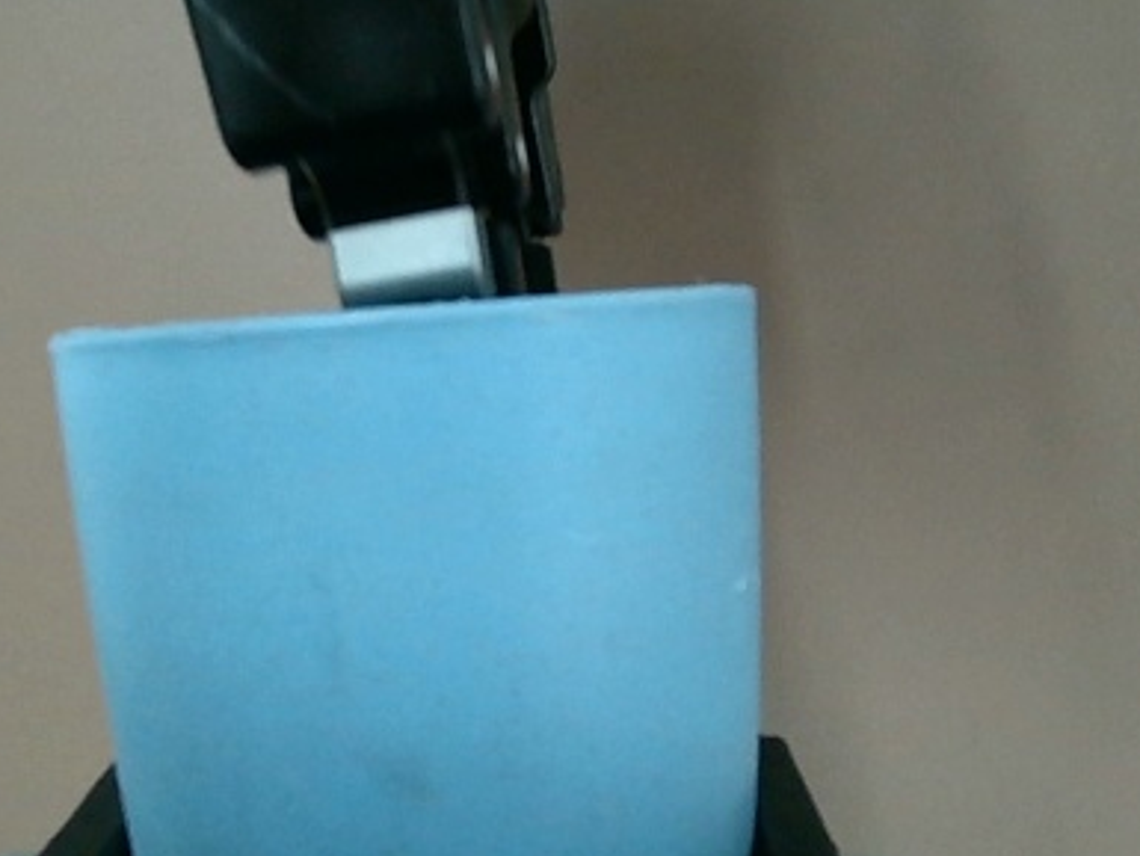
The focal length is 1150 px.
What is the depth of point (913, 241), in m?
0.426
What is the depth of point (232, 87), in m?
0.154
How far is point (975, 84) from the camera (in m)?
0.427
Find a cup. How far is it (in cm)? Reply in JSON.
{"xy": [418, 561], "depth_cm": 10.2}
